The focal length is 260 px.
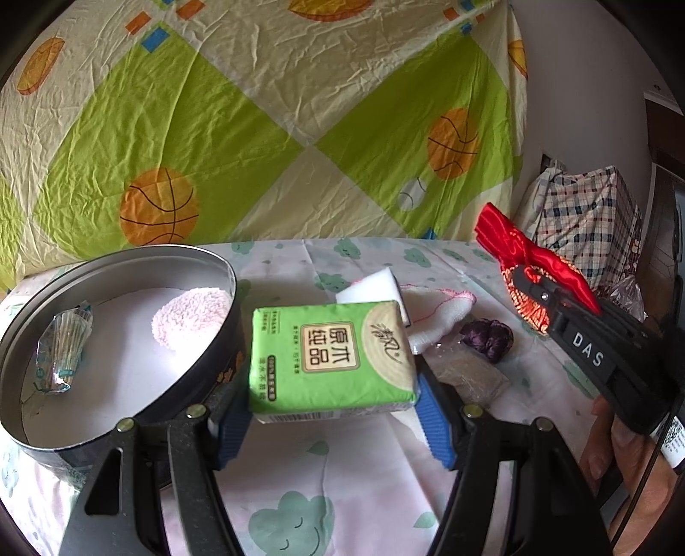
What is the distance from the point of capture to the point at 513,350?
24.3 cm

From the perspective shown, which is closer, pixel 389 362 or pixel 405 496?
pixel 389 362

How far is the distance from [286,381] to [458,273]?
39.1cm

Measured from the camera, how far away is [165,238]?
0.375 metres

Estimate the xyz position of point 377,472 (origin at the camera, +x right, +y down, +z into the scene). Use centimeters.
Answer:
(2.7, 11.4, 13.6)

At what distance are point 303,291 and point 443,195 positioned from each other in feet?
1.228

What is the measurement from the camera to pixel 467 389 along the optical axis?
0.587ft

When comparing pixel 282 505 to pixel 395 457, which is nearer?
pixel 282 505

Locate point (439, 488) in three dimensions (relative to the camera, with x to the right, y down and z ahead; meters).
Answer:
(0.067, 0.126, 0.123)

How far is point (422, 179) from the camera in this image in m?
0.458

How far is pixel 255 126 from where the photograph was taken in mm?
317

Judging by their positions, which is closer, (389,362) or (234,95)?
(389,362)

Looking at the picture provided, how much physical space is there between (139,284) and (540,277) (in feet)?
1.347

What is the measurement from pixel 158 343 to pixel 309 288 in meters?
0.189

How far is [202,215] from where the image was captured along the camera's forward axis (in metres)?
0.377

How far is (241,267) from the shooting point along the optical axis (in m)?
0.361

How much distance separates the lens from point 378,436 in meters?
0.161

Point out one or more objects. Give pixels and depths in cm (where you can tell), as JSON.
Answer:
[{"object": "white sponge block", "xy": [377, 287], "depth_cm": 22.2}, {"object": "round tin", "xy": [129, 342], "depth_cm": 19.9}, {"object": "green tissue pack", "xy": [330, 355], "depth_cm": 10.0}, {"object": "clear bag", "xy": [471, 377]}]
